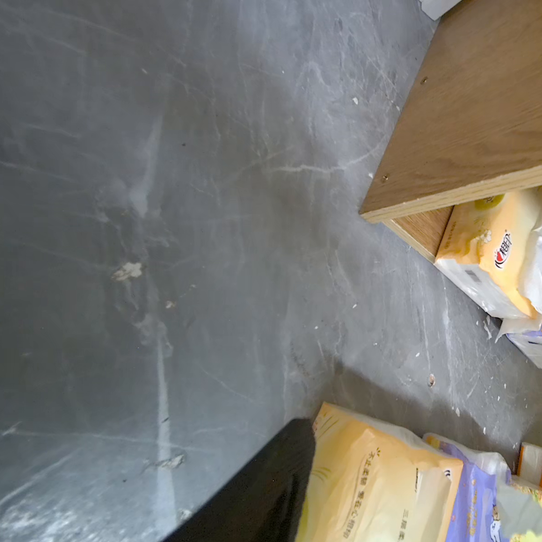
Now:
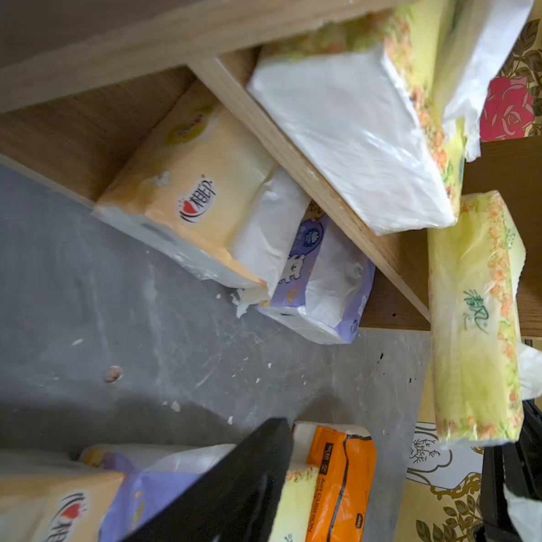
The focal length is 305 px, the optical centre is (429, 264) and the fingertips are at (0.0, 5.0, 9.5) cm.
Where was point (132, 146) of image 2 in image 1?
[449, 213]
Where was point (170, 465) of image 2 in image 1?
[480, 462]
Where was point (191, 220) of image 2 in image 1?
[500, 266]
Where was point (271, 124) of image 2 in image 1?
out of view
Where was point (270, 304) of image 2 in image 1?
[526, 333]
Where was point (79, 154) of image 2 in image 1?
[429, 223]
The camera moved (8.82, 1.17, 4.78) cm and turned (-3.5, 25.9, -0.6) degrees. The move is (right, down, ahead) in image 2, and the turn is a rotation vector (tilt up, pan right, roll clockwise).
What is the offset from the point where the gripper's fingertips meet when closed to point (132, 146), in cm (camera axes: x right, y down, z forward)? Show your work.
Same point in image 1: (449, 213)
Lens distortion: small
With the camera's turn undone = (449, 213) rotated by (3.5, -25.9, 0.6) degrees = (305, 188)
Shift in x = 305 - 132 = 173 px
Pixels from centre = 305 - 429 = -124 px
Depth = (focal length * move right - pixels from centre * move ahead) / shift = (305 * 8.82 - (-124) * 4.78) / 173 = (2690.1 - (-592.72)) / 173 = 3282.82 / 173 = 19.0 cm
Right of the camera: about -18.5 cm
Down from the camera: about -6.8 cm
From the fingertips = (right, down, depth) - fingertips = (-18.5, -6.8, 19.0) - (0.0, 5.0, 9.5) = (-18.5, -11.8, 9.5) cm
Would the fingertips close on that exact spot? no
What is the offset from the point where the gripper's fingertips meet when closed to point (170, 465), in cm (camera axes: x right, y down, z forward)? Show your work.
Same point in image 1: (480, 462)
Lens distortion: small
With the camera's turn undone = (480, 462) rotated by (3.5, -25.9, 0.6) degrees = (338, 441)
Shift in x = 338 - 170 = 168 px
Pixels from centre = 338 - 429 = -91 px
Depth = (focal length * move right - pixels from centre * move ahead) / shift = (305 * 8.82 - (-91) * 4.78) / 168 = (2690.1 - (-434.98)) / 168 = 3125.08 / 168 = 18.6 cm
Right of the camera: about -15.8 cm
Down from the camera: about 11.5 cm
From the fingertips = (right, down, depth) - fingertips = (-15.8, 11.5, 18.6) - (0.0, 5.0, 9.5) = (-15.8, 6.5, 9.1) cm
Would the fingertips close on that exact spot? no
